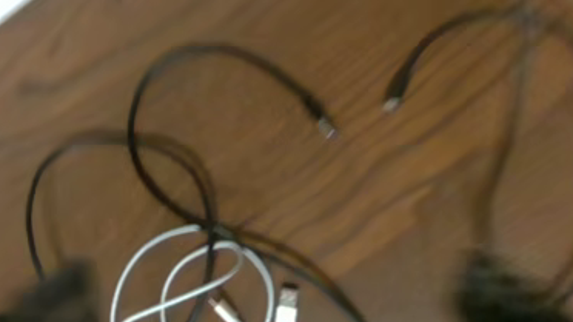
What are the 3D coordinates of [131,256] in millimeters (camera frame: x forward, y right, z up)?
(395, -122, -75)

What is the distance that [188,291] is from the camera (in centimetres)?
38.3

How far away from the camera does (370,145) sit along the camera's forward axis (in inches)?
14.53

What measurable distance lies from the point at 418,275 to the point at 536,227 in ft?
0.28

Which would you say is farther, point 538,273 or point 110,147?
point 110,147

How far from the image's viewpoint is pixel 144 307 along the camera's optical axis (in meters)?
0.39

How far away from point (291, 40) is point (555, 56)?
0.19 metres

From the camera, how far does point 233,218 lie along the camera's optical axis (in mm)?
383

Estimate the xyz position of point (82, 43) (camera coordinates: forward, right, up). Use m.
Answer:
(0.425, -0.179, 0.103)

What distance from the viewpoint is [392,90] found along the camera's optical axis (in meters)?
0.37

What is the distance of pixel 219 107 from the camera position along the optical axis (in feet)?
1.29

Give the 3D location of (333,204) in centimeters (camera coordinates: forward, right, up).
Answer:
(37.0, 3.4, -3.1)

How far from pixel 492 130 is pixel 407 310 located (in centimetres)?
13.8

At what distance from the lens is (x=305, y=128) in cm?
38.0

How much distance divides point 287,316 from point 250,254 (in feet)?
0.17

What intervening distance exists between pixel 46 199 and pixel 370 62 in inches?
11.35

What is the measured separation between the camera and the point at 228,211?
1.260 ft

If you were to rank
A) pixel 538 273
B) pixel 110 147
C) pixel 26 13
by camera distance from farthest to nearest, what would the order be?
pixel 26 13
pixel 110 147
pixel 538 273

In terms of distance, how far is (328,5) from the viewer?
386 millimetres

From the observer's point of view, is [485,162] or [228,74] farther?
[228,74]

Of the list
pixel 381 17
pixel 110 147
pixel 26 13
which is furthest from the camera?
pixel 26 13

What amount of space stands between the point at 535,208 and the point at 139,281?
0.29 m
